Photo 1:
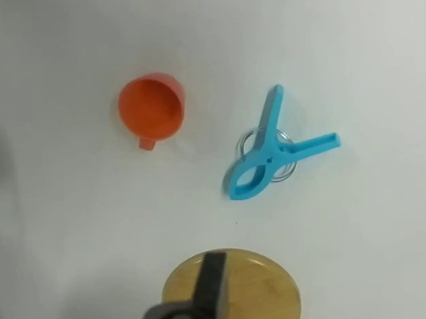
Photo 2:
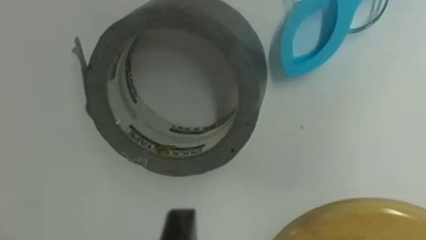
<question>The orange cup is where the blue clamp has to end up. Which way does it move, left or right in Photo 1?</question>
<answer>Left.</answer>
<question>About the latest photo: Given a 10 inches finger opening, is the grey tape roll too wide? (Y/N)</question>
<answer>N.</answer>
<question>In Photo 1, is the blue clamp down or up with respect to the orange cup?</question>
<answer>Down.</answer>
